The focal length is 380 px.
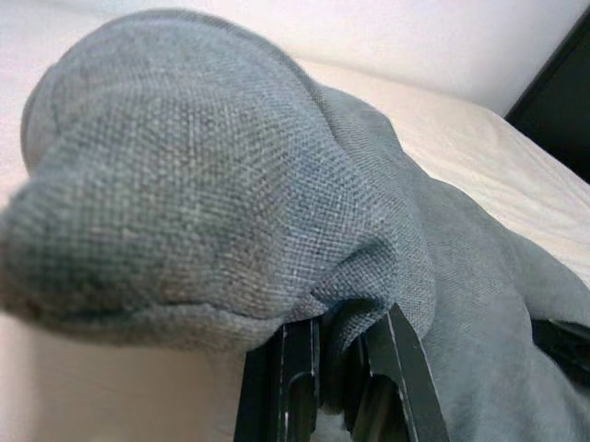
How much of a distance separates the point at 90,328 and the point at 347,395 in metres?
0.049

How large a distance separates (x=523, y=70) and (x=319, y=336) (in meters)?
1.091

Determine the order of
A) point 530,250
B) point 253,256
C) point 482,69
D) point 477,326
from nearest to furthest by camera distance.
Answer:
1. point 253,256
2. point 477,326
3. point 530,250
4. point 482,69

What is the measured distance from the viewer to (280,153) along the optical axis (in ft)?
0.201

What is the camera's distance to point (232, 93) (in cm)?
6.4

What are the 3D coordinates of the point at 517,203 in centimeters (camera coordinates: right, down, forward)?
(35.5, -2.4, 60.3)

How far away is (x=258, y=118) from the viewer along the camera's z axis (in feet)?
0.204

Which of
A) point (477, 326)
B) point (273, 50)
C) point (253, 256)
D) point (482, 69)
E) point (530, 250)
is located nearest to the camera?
point (253, 256)

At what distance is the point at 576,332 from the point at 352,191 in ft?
0.619

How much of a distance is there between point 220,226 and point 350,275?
27 millimetres

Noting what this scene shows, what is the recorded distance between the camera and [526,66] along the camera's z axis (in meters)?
0.918

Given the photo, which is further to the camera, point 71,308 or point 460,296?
point 460,296

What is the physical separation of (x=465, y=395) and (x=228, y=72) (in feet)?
0.367

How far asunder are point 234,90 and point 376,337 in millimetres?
52

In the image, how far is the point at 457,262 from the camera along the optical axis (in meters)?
0.140

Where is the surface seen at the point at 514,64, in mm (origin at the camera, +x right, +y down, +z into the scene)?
(529, -375, 909)

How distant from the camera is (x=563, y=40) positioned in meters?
0.876

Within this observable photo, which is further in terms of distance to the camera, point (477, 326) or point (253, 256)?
point (477, 326)

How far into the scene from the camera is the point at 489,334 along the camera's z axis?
0.130m

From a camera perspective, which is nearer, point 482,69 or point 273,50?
point 273,50

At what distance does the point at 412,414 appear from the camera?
0.062 m

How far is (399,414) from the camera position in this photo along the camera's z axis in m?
0.063

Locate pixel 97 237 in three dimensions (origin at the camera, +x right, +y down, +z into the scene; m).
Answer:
(-0.031, 0.003, 0.057)
